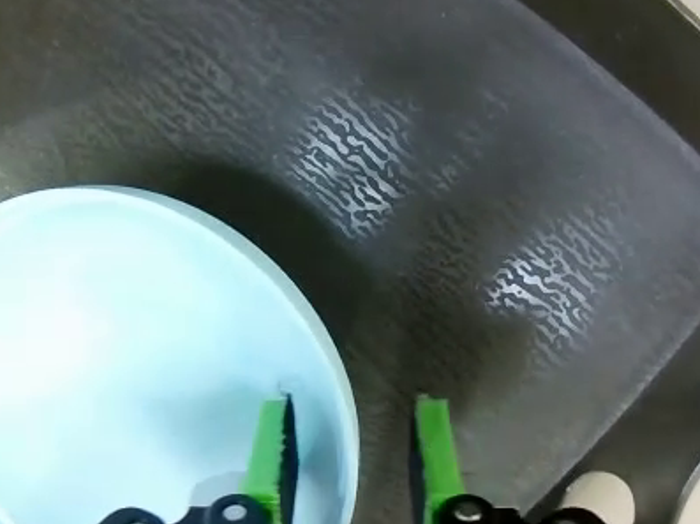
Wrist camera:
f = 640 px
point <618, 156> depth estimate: 159 millimeters
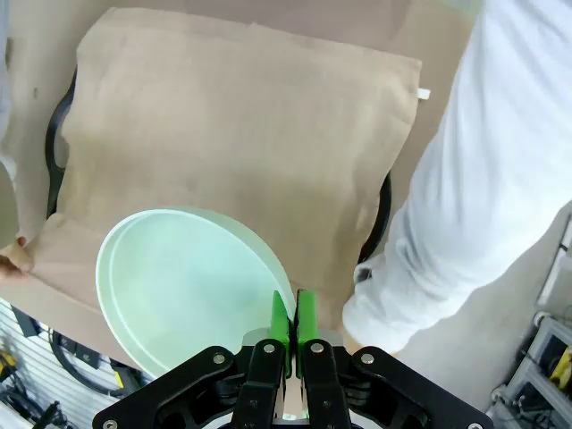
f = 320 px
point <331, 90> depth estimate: 330 millimeters
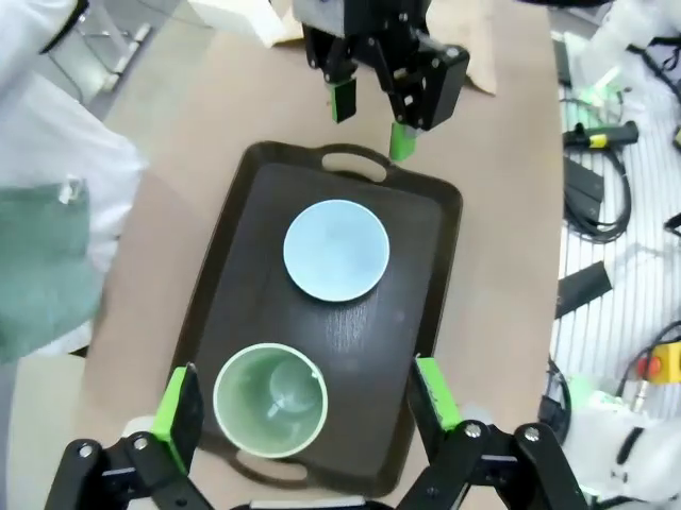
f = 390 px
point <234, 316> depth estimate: 454 millimeters
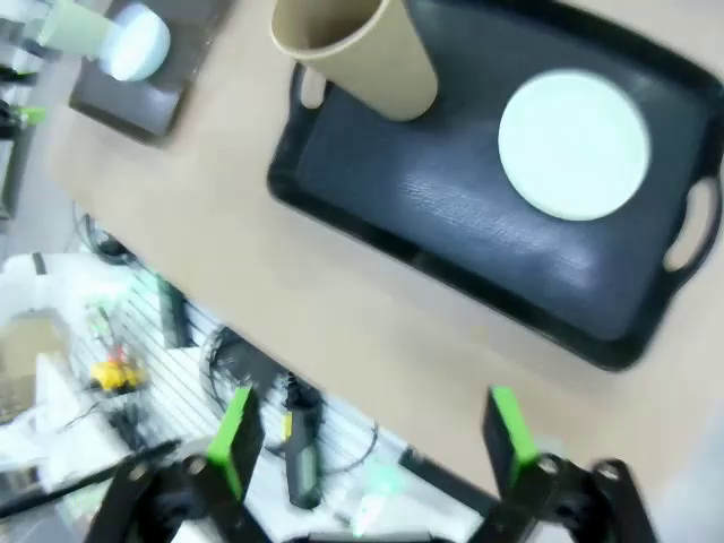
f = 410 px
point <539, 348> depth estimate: 334 millimeters
